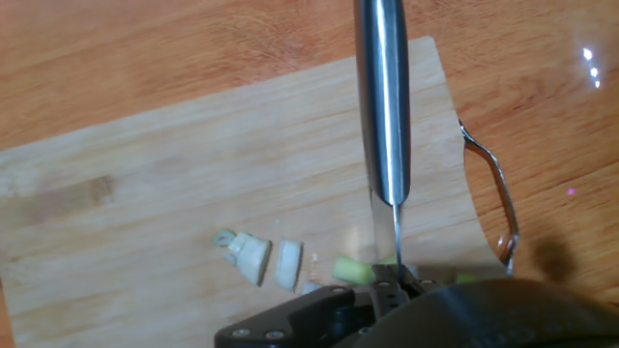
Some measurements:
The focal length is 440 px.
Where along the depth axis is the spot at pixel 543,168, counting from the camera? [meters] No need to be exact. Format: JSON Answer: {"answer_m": 0.31}
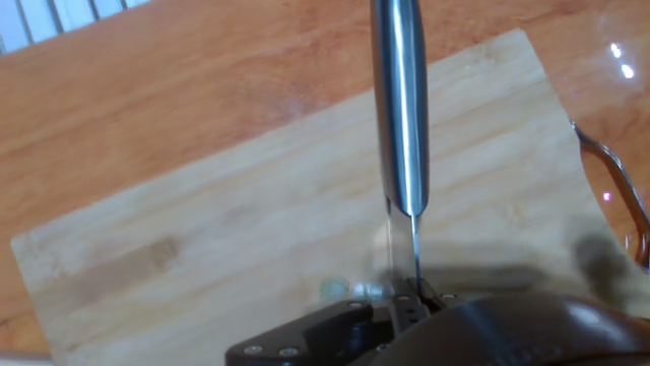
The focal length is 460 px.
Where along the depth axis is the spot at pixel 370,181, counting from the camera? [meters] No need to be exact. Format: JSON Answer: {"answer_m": 0.27}
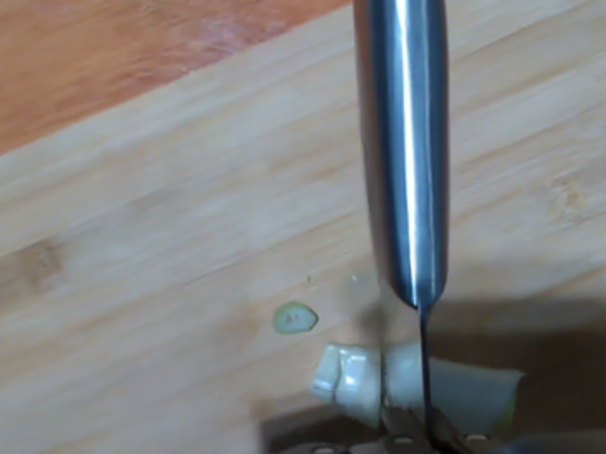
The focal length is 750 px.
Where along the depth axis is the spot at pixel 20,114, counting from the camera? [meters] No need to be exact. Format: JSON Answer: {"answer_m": 0.31}
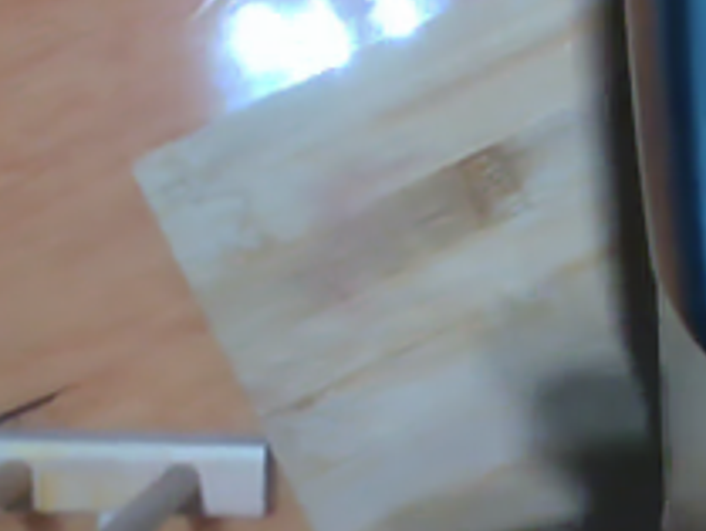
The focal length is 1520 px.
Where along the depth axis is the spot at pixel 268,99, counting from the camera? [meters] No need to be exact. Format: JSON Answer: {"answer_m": 0.39}
